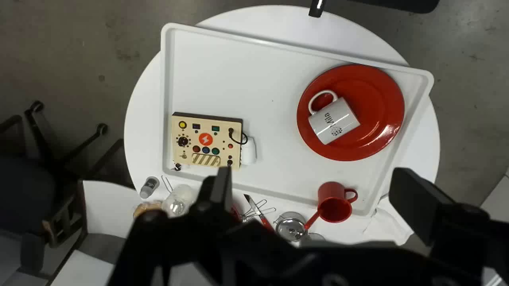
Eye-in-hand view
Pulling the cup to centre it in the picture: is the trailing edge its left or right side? Right
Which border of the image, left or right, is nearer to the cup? Right
